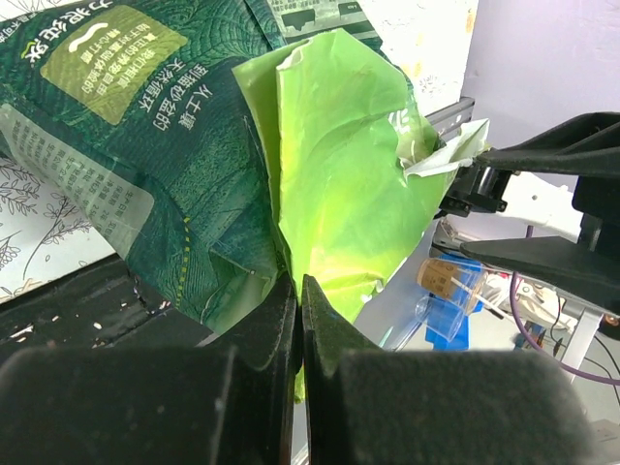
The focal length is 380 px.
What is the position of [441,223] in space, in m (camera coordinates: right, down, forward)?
(0.308, -0.028, 0.843)

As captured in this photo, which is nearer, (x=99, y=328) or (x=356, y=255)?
(x=356, y=255)

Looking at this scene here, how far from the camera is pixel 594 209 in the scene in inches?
9.00

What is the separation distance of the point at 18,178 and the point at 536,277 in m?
0.292

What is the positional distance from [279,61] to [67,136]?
0.267ft

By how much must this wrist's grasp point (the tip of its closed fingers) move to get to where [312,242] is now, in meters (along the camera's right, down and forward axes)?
(0.005, -0.015, -0.004)

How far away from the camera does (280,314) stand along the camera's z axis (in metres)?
0.100

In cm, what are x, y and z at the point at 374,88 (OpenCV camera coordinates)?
(2.9, -5.8, 15.0)

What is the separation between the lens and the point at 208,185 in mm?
129

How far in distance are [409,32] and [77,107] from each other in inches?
17.01

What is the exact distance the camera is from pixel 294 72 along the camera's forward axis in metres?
0.110

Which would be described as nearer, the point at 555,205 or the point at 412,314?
the point at 555,205

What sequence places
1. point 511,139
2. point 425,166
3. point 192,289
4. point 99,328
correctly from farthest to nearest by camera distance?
point 511,139
point 99,328
point 425,166
point 192,289

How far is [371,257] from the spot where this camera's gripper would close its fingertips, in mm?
41

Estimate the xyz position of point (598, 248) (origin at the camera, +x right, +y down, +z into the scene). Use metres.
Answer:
(0.185, 0.008, 0.235)

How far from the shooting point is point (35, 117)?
13.6cm

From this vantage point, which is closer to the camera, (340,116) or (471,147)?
(340,116)

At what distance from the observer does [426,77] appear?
534 mm

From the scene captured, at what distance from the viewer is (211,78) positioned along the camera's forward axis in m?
0.132

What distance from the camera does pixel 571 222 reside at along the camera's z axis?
0.449 metres

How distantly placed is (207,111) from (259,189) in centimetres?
3.2

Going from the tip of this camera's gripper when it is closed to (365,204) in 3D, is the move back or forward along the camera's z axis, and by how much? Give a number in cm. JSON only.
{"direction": "forward", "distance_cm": 2.3}

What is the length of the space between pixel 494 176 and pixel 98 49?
1.414ft

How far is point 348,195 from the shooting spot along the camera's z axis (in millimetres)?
163

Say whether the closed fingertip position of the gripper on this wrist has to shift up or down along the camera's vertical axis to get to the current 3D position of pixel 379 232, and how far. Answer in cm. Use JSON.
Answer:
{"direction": "up", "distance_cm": 2.0}

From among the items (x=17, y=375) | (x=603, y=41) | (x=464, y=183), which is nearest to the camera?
(x=17, y=375)

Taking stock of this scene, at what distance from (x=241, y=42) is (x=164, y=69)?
36 millimetres
